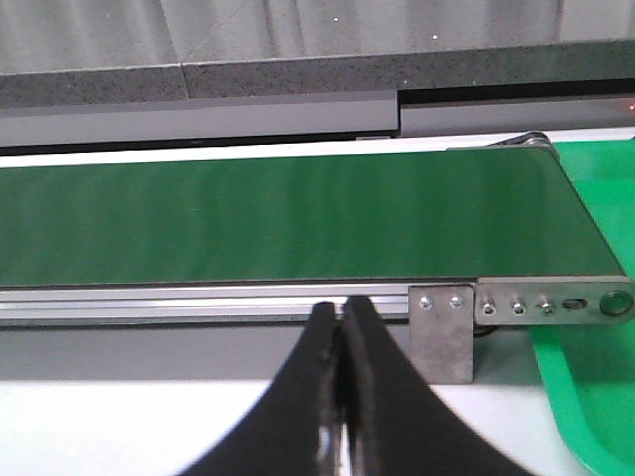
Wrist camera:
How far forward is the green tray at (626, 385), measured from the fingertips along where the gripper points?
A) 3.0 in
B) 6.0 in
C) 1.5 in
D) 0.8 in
B) 6.0 in
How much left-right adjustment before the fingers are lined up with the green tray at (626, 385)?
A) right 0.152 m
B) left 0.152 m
A) right 0.152 m
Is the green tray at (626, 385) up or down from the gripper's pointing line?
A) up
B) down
B) down
